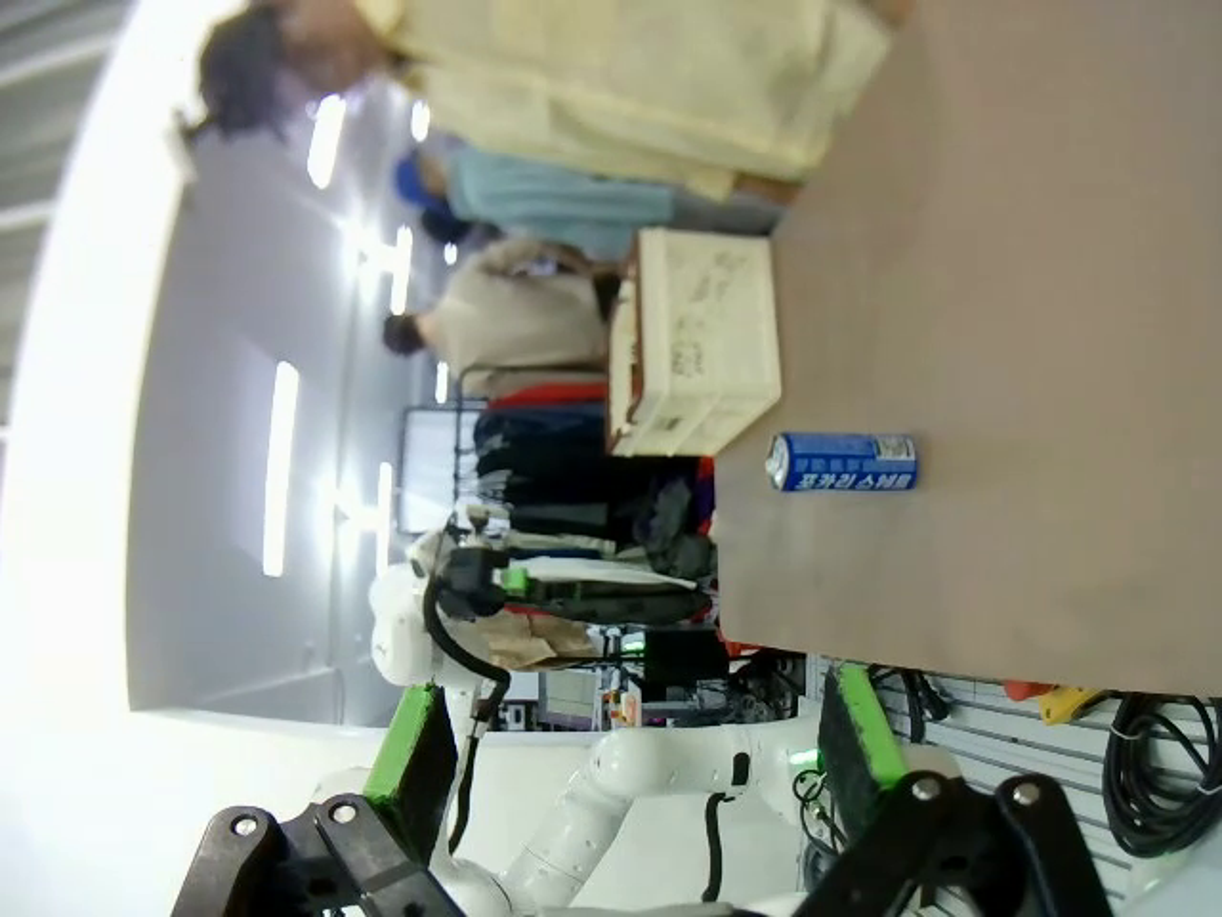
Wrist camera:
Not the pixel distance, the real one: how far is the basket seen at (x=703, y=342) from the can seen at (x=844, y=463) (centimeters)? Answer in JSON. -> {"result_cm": 38.5}
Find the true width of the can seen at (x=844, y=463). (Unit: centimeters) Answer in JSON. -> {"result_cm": 5.1}
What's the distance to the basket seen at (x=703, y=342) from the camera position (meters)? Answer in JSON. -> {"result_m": 0.914}
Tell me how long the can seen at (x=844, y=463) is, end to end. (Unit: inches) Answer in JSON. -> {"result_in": 5.4}
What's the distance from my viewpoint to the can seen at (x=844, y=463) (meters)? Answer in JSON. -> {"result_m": 0.576}
